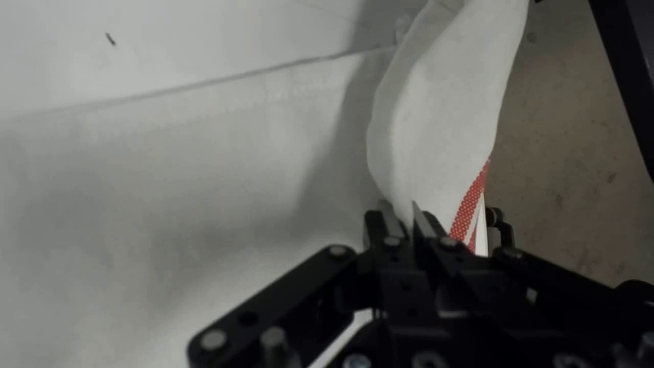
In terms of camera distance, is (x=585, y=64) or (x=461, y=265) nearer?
(x=461, y=265)

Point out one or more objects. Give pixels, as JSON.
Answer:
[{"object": "red band", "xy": [468, 210]}]

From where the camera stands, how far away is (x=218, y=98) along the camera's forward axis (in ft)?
0.519

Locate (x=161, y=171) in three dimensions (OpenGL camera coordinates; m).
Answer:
(-0.068, 0.006, -0.152)

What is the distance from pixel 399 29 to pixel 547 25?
1.354 metres

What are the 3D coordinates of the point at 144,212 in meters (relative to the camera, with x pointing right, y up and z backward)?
(-0.074, -0.011, -0.151)

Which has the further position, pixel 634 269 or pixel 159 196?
pixel 634 269

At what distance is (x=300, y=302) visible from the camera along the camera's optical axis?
9.8 centimetres

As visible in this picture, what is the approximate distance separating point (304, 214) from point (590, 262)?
1.629 m

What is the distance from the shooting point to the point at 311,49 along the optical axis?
0.566 ft

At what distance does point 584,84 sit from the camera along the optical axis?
133.2 centimetres

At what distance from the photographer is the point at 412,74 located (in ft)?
0.546

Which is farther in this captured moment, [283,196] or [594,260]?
[594,260]

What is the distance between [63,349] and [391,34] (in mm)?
197

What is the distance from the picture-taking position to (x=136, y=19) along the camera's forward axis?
14.5 centimetres

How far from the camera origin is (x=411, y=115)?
171 millimetres

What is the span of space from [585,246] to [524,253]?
5.189ft

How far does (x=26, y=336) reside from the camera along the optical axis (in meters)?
0.140
